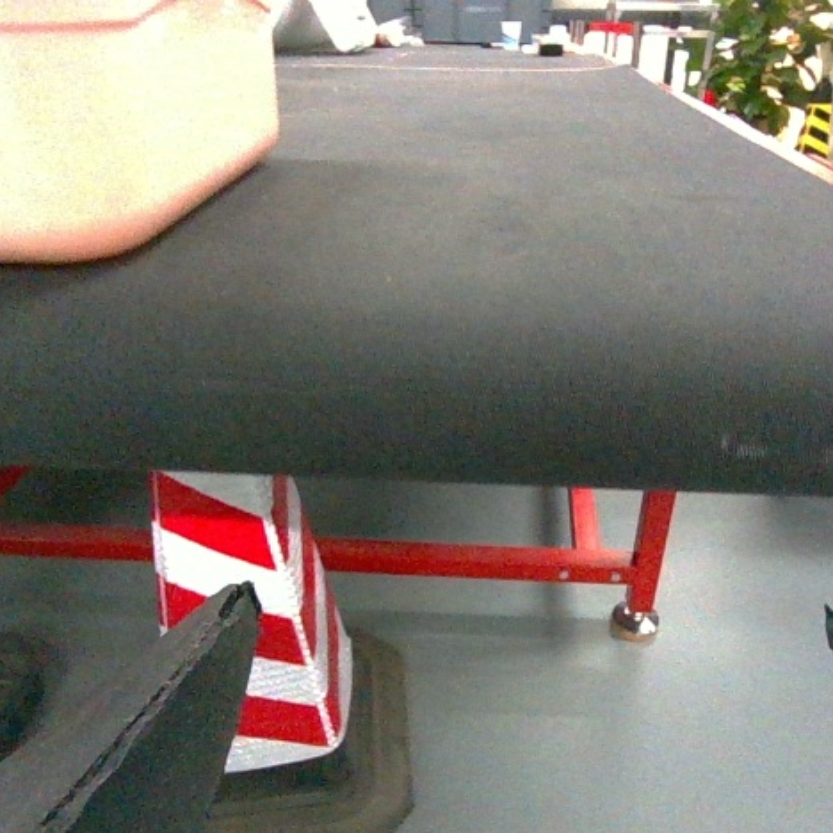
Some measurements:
Question: The box @ (x=64, y=129) — how far ahead of the fingertips along the approach axis (millimeters)?
Answer: 240

Question: Could you work out how far sideways the hand has to go to line up with the box @ (x=64, y=129) (millimeters)?
Answer: left 180

Question: Would the jaws have to travel up or down in the wrist-cam image to be aimed directly at the box @ (x=64, y=129)?
Answer: up

